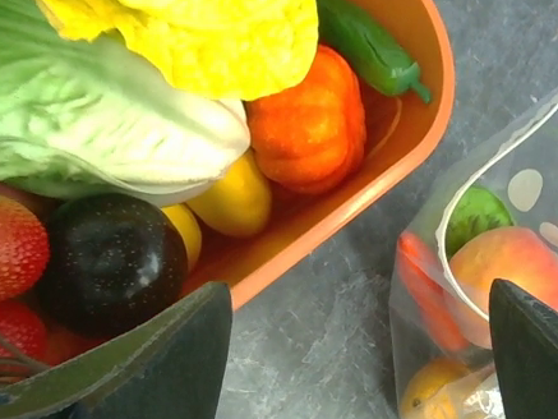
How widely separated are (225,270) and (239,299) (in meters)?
0.049

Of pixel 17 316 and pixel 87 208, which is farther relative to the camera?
pixel 87 208

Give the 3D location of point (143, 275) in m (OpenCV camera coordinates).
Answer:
(-0.055, 0.028, 0.242)

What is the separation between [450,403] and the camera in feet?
1.163

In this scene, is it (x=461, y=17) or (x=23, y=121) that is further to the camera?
(x=461, y=17)

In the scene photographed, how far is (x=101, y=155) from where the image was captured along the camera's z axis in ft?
0.772

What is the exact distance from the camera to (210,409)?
132 mm

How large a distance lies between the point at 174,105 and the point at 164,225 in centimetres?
5.3

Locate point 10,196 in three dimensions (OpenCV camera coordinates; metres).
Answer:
(-0.104, -0.005, 0.235)

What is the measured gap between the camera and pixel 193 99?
0.808ft

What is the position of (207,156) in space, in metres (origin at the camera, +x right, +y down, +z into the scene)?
(-0.032, -0.024, 0.264)

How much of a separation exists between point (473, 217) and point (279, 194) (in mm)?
123

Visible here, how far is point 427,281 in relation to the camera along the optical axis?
28.6 centimetres

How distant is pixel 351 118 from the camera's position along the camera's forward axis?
0.306 m

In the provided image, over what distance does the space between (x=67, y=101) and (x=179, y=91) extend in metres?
0.043

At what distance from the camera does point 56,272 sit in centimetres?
23.0

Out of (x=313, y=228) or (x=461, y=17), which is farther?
(x=461, y=17)

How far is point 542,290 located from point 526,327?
219 millimetres

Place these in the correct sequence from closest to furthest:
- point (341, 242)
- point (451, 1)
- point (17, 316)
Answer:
1. point (17, 316)
2. point (341, 242)
3. point (451, 1)

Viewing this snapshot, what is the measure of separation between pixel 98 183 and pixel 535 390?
0.646ft

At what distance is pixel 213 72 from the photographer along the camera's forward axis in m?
0.224

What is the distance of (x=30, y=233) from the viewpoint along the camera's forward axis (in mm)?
219

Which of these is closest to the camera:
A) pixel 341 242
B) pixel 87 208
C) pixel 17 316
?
pixel 17 316
